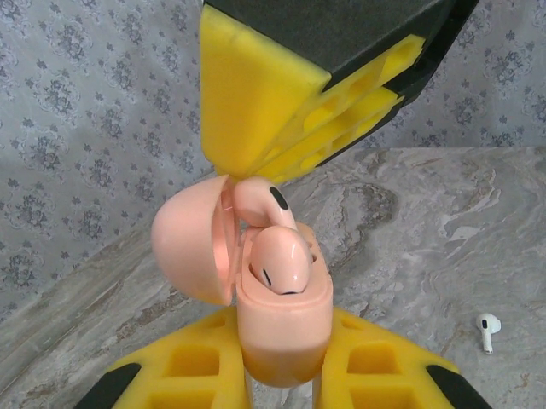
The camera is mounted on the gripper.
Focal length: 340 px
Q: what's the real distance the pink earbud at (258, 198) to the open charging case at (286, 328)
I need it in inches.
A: 1.4
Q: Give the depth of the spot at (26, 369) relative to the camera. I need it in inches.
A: 13.8
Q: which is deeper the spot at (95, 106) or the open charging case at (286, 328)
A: spot at (95, 106)
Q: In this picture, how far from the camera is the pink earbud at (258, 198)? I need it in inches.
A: 3.4
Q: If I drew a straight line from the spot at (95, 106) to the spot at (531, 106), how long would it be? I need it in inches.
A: 27.6
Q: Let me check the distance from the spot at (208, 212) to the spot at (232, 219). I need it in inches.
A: 0.8
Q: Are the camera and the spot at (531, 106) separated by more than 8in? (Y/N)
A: Y
